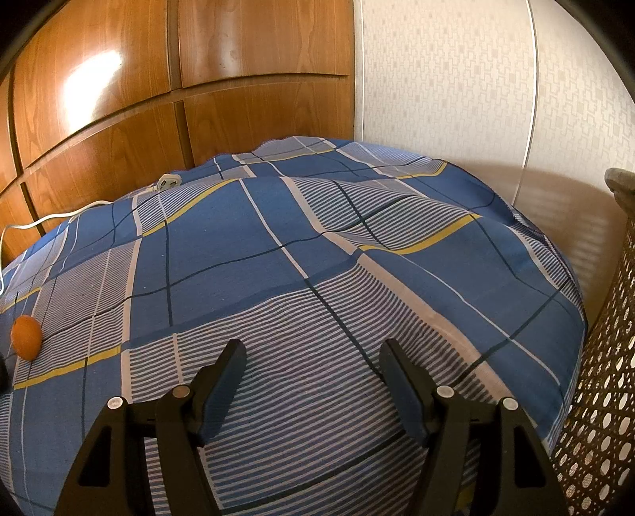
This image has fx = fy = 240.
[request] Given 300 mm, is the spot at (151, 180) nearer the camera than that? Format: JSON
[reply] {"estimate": false}
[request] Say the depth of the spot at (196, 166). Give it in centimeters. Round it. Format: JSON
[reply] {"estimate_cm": 41}
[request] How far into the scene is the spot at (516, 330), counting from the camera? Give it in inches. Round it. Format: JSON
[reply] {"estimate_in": 4}
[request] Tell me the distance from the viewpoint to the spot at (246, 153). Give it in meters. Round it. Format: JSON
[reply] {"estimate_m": 0.43}
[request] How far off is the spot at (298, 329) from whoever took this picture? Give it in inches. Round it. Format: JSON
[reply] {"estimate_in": 5}
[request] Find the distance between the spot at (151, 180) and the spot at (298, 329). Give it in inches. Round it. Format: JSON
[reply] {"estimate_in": 17}
